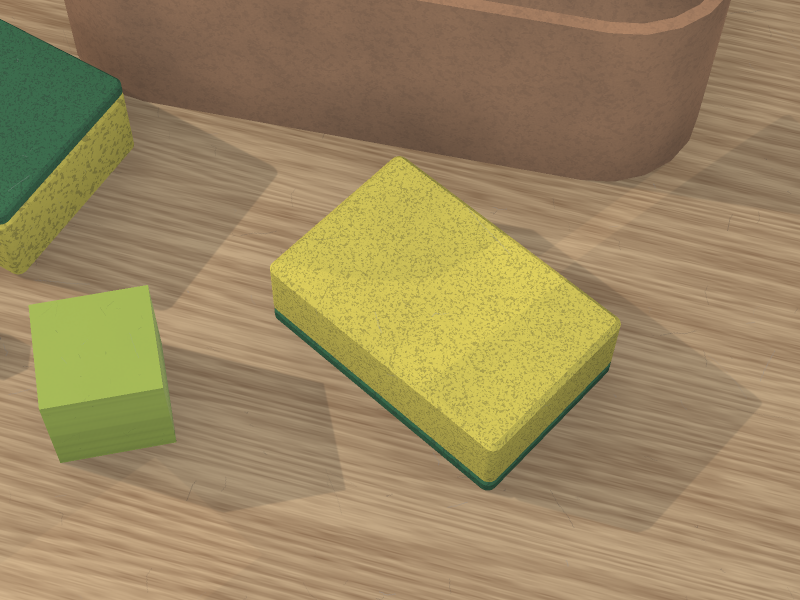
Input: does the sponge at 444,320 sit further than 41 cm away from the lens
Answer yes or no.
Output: Yes.
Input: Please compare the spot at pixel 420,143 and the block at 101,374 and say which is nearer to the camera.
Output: The block at 101,374.
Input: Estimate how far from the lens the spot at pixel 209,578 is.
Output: 52 cm.
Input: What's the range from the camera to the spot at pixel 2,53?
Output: 59 cm.
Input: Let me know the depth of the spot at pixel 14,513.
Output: 53 cm.
